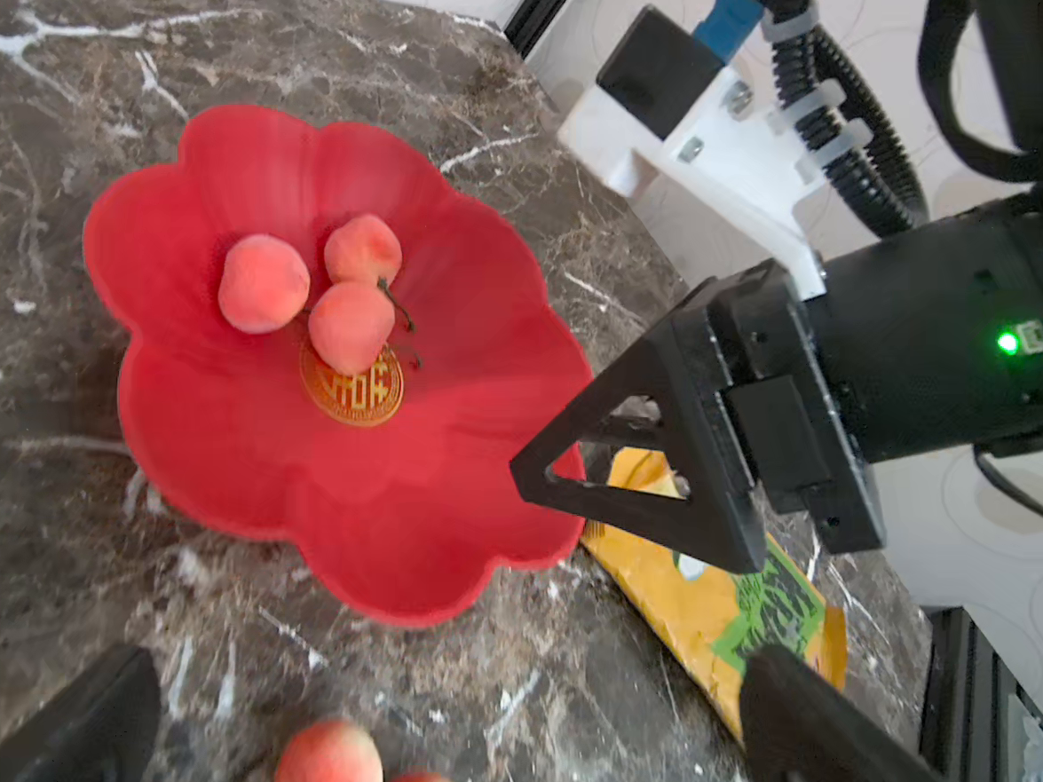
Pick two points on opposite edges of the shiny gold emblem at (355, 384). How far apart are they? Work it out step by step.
True size: about 5.5 cm
Endpoints: (302, 380), (403, 389)
Apparent size = sqrt((403 - 302)^2 + (389 - 380)^2) = 101 px
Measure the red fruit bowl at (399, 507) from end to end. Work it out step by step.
True size: about 23.9 cm
Endpoints: (207, 111), (464, 608)
Apparent size = sqrt((464 - 207)^2 + (608 - 111)^2) = 560 px
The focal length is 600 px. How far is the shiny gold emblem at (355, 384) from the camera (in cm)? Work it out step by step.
Distance = focal length * true size / apparent size = 600 * 5.5 / 101 = 32.7 cm
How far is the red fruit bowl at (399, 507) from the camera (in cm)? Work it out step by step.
Distance = focal length * true size / apparent size = 600 * 23.9 / 560 = 25.6 cm
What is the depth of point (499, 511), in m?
0.286
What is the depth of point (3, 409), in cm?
22.3
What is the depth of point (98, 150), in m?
0.304
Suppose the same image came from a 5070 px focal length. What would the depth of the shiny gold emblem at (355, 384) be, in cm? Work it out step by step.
Distance = focal length * true size / apparent size = 5070 * 5.5 / 101 = 276.1 cm
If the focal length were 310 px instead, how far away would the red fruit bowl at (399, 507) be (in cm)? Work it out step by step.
Distance = focal length * true size / apparent size = 310 * 23.9 / 560 = 13.2 cm
